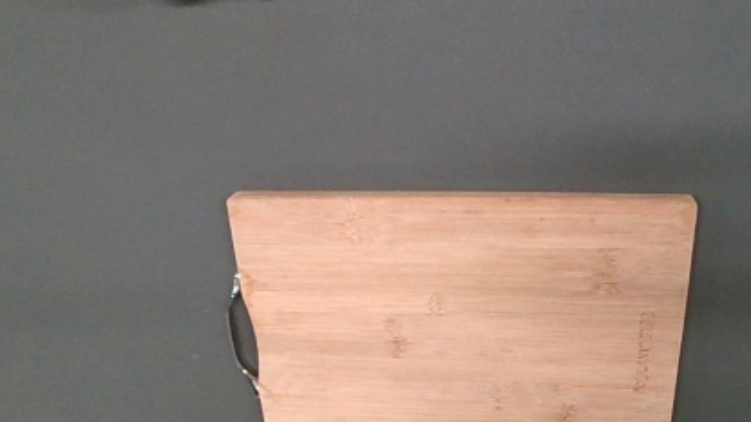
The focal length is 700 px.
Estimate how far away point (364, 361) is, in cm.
55.1
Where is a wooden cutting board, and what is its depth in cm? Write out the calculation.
Position in the image: (442, 332)
Endpoints: (255, 330), (680, 338)
Apparent span = sqrt((680 - 255)**2 + (338 - 330)**2) = 425 px
True span ~ 32.4 cm
Depth = focal length * true span / apparent span = 700 * 32.4 / 425 = 53.4 cm
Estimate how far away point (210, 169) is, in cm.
50.9
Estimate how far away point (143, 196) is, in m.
0.523
